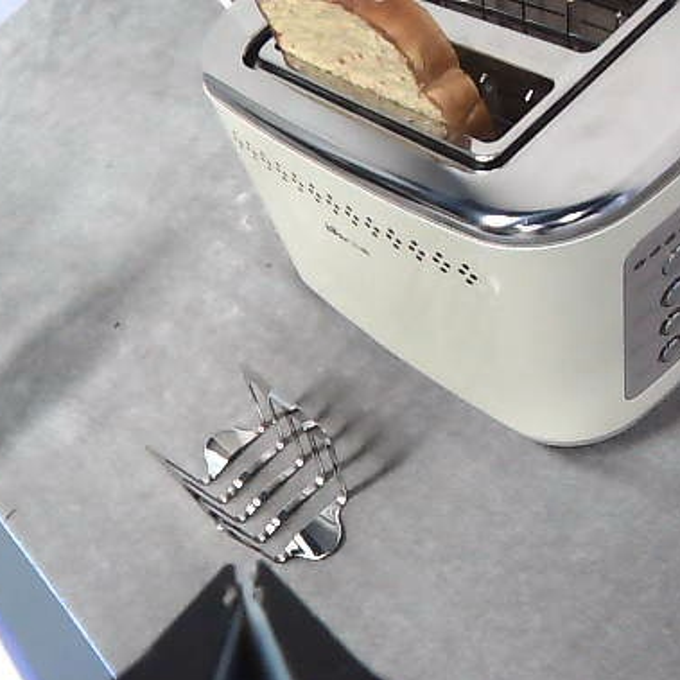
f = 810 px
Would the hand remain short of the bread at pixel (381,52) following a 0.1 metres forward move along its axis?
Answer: yes
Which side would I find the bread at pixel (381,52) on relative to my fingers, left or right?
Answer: right
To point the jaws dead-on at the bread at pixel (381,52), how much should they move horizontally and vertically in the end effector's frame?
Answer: right: 0.051 metres / up: 0.093 metres
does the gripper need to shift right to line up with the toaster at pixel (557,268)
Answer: yes
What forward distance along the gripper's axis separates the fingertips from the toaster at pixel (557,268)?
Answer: 0.189 metres
